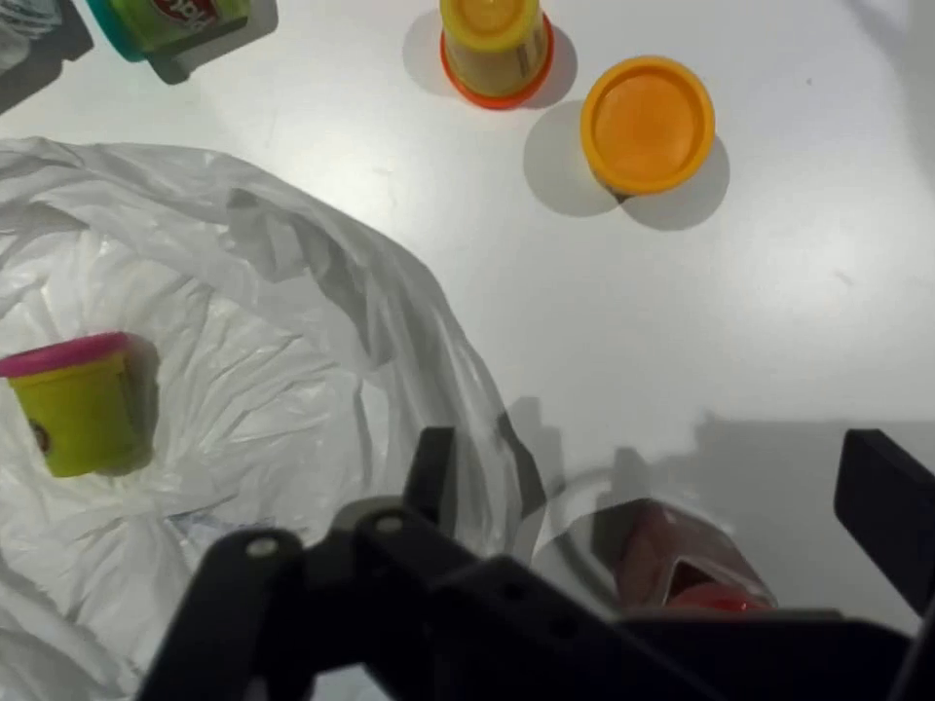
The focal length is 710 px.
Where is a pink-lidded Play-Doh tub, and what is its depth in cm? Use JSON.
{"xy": [85, 414], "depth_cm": 30.4}
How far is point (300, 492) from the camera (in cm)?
33.8
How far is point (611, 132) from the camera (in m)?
0.277
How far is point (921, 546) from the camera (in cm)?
12.8
